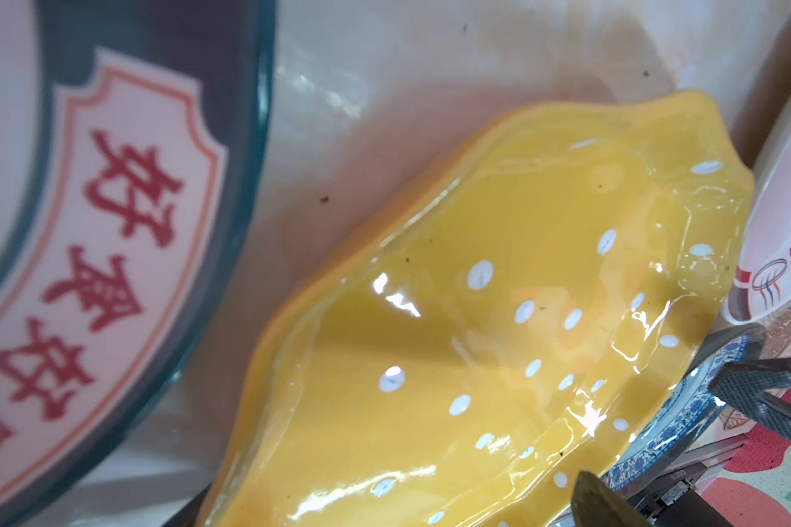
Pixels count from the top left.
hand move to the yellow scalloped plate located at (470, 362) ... 2.2cm right, 2.0cm up, 2.7cm forward
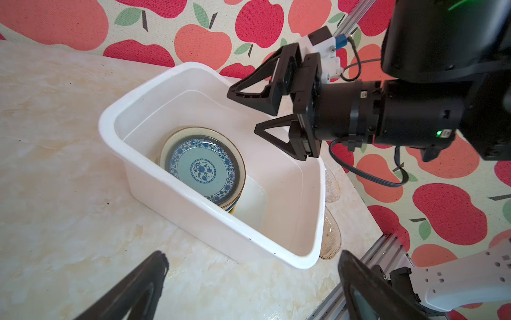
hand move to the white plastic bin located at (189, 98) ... 12.3cm left, 2.3cm up, 31.6cm forward
